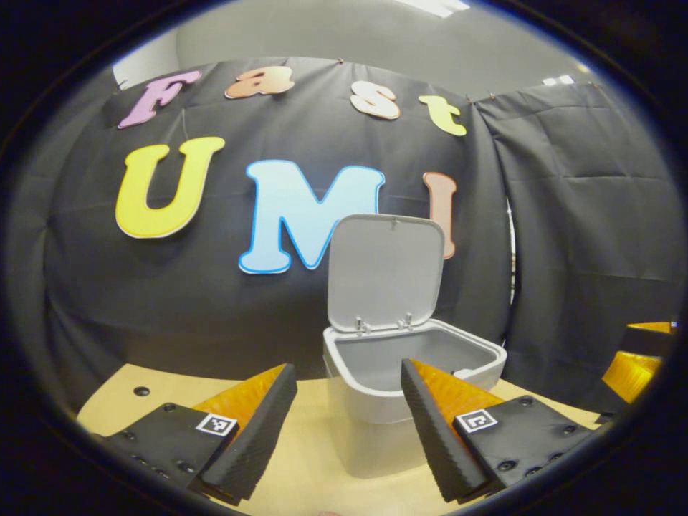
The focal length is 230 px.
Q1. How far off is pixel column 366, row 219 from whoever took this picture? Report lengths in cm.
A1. 36.4 centimeters.

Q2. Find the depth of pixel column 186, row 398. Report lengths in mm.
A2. Close to 393 millimeters.

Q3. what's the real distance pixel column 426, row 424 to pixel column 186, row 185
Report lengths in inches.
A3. About 27.1 inches, straight-line.

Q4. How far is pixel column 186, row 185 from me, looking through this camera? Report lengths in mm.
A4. Roughly 481 millimeters.

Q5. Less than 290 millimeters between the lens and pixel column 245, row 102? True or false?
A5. false

